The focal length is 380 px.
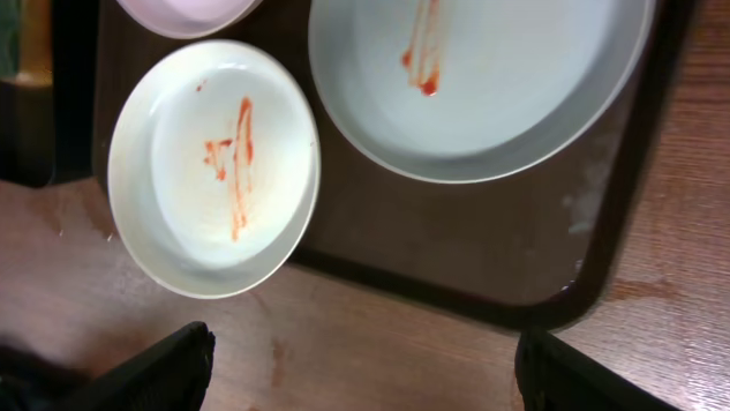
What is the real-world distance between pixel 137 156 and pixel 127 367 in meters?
0.29

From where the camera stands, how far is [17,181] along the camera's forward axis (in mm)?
371

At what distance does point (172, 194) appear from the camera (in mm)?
305

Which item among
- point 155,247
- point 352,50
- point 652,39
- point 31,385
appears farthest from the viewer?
point 31,385

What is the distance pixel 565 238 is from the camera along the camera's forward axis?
23.0 cm

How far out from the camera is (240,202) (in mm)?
287

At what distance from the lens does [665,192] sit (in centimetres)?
21.2

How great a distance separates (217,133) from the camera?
0.960 feet

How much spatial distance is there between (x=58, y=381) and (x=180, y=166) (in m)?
0.31

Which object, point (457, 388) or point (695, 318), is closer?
point (695, 318)

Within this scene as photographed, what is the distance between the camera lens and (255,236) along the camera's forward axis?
0.929 feet

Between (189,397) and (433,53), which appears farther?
(433,53)

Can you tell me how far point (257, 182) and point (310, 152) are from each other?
0.05 meters

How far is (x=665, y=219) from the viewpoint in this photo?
0.21 meters

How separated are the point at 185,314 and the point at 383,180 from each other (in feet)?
0.73

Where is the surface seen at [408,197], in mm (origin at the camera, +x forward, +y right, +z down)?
(259, 30, -5)

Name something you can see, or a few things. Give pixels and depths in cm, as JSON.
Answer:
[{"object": "brown tray", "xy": [459, 259], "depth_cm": 25.2}]

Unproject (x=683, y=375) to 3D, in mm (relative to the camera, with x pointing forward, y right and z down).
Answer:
(218, 185, 99)
